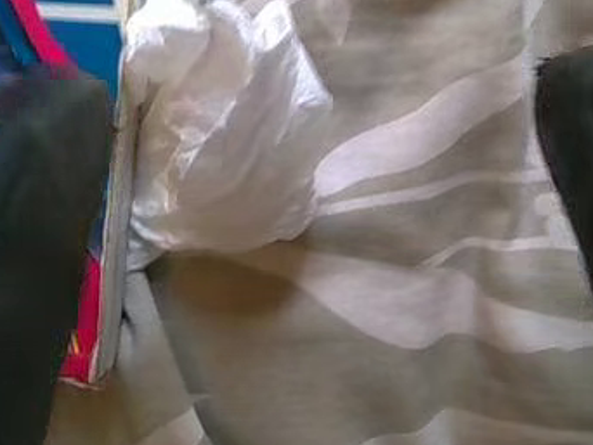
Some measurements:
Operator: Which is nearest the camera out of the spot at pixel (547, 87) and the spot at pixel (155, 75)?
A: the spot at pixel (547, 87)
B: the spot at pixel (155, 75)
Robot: A: the spot at pixel (547, 87)
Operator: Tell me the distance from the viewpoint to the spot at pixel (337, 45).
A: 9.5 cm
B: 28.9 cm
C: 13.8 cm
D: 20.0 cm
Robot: C: 13.8 cm
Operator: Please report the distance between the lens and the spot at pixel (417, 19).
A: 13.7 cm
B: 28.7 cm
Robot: A: 13.7 cm
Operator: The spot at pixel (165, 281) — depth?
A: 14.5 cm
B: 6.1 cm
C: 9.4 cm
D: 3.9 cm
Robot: A: 14.5 cm
